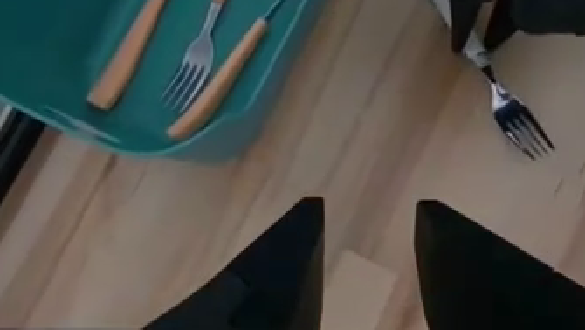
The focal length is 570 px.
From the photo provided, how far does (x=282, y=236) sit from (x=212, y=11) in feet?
1.235

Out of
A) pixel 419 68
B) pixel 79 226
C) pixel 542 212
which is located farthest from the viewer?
pixel 79 226

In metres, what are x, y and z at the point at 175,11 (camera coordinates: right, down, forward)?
(-0.091, -0.121, 0.446)

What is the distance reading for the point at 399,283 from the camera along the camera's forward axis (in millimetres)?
381

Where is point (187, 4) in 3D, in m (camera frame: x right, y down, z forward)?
(-0.082, -0.127, 0.445)

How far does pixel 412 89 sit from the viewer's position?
1.322 ft

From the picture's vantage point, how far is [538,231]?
369mm

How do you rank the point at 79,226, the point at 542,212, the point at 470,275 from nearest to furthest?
the point at 470,275, the point at 542,212, the point at 79,226

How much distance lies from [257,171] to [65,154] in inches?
6.03

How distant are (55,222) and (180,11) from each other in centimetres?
18.7

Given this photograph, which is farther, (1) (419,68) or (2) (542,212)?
(1) (419,68)

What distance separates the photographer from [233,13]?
43.8cm

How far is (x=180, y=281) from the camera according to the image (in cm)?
40.9

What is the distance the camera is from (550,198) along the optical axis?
371mm

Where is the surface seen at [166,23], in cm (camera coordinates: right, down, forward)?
(-9.8, -11.1, 44.5)

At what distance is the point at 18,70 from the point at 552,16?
0.330 meters

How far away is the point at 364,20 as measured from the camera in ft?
1.378

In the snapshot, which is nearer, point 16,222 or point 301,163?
point 301,163

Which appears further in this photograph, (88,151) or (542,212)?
(88,151)

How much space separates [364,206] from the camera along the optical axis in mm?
394

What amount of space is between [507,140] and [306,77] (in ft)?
0.496

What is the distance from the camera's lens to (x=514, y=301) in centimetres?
6.5

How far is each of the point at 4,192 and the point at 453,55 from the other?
354 millimetres
